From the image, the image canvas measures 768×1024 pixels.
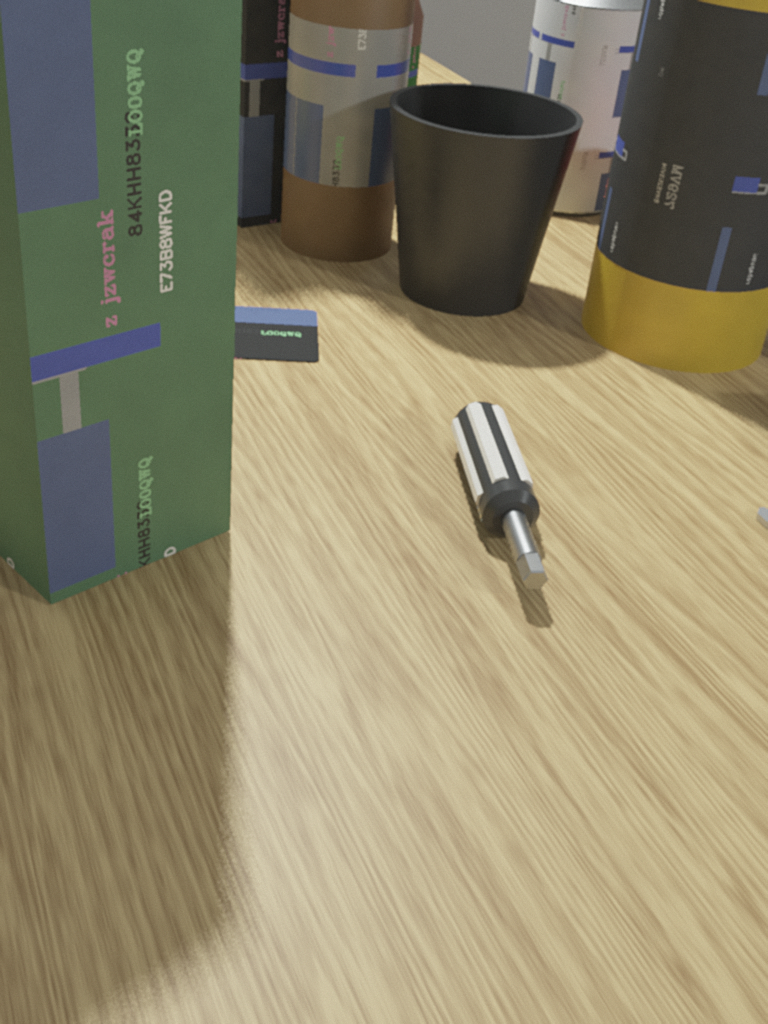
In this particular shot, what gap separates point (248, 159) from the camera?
62.1cm

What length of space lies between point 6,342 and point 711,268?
0.317 m

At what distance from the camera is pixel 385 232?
2.031ft

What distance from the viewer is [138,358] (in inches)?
13.40

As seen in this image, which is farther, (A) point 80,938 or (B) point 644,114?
(B) point 644,114

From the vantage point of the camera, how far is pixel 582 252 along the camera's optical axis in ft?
2.156

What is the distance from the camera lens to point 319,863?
0.290 meters

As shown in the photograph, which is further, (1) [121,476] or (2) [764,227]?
(2) [764,227]

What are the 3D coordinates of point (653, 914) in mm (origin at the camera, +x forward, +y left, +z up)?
(286, -65, -98)

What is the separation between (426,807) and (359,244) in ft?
1.222

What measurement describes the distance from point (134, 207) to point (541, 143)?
256mm

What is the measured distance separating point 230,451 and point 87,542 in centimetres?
5.6

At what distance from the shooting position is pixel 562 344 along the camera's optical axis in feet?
1.817

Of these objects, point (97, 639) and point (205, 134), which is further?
point (97, 639)

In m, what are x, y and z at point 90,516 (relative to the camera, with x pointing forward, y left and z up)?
(0.356, 0.089, -0.001)

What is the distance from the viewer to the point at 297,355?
0.517 meters

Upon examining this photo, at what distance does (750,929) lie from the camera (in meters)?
0.285
